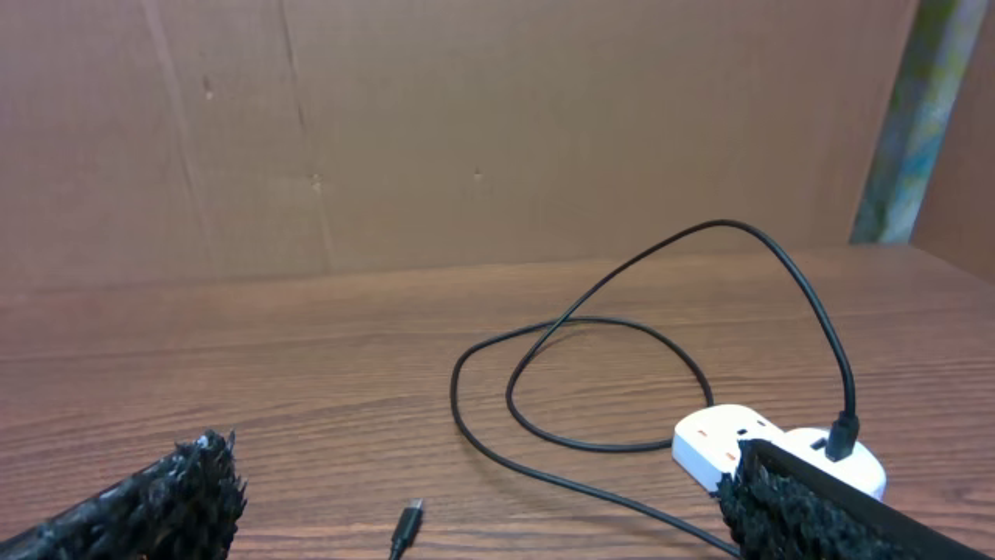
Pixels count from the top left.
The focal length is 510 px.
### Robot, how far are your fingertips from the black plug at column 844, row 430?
approx. 240mm

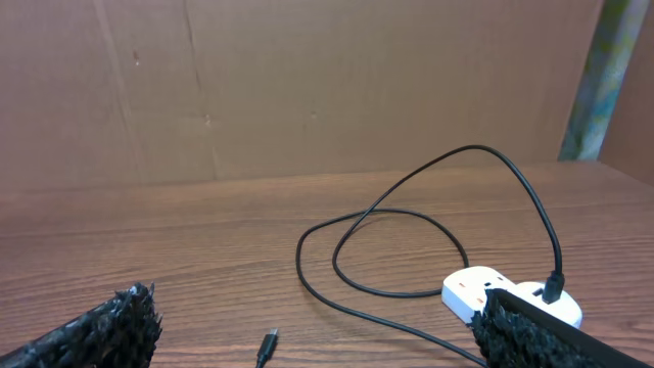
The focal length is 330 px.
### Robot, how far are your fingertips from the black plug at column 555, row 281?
approx. 240mm

